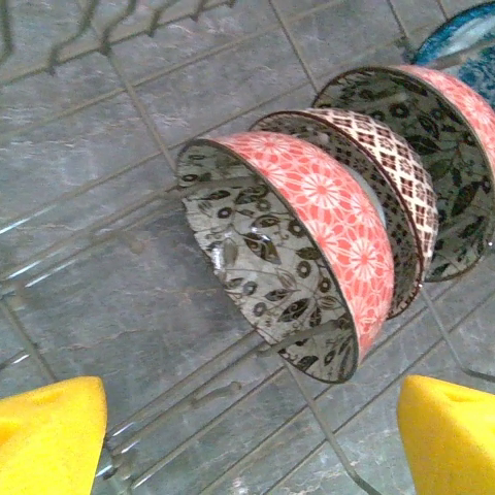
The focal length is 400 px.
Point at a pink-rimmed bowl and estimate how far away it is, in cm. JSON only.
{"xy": [457, 134], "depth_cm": 21.4}
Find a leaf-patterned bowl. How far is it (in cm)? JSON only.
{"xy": [292, 237], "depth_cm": 21.8}
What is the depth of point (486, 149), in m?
0.157
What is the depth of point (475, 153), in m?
0.210
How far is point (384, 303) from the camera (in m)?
0.142
